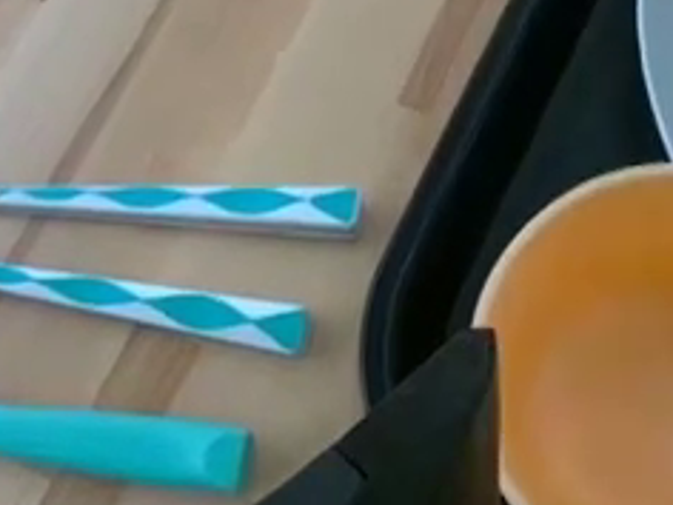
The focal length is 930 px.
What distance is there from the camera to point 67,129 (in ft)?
1.067

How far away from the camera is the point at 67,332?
12.04 inches

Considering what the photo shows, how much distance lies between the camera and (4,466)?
11.76 inches

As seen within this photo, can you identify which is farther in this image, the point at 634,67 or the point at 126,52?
the point at 126,52

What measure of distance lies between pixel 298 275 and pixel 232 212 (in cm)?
2.8

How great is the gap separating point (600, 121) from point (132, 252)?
0.505ft

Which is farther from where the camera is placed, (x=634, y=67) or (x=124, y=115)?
(x=124, y=115)

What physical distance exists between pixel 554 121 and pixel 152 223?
0.132m

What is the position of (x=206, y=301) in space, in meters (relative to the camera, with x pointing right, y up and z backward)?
(-0.037, -0.014, -0.291)

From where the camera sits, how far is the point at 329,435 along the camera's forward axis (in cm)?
27.9

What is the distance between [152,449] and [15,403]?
52 mm

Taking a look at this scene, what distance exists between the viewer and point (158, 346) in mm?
298

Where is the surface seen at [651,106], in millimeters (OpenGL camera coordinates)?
(101, 47, -282)

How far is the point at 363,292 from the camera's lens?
0.287 m

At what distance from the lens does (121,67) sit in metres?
0.327

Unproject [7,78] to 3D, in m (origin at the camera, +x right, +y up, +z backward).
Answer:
(-0.109, 0.060, -0.336)

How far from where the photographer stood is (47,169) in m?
0.323

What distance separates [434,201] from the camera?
271 mm

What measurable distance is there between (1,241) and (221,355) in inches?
3.28
